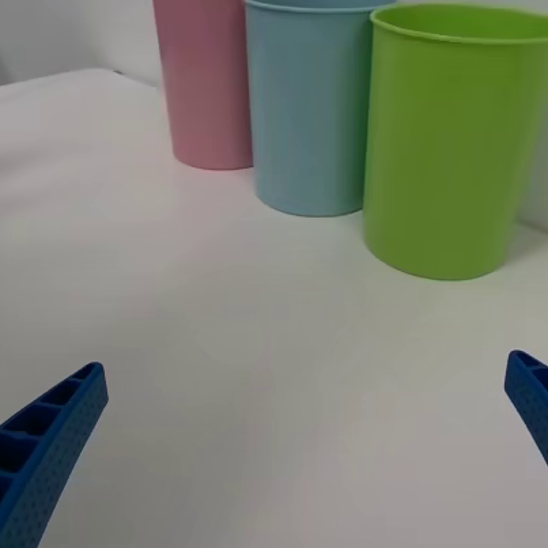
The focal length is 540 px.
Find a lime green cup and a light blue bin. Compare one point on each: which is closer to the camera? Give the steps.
Lime green cup: pixel (454, 118), depth ≈ 42.4 cm
Light blue bin: pixel (309, 64), depth ≈ 50.9 cm
Comparison: 42.4 < 50.9
Closer to the camera: lime green cup
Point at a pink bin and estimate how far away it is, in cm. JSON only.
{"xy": [200, 31], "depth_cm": 60.2}
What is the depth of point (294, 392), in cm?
38.6
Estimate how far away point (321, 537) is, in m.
0.296
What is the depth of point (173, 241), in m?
0.553
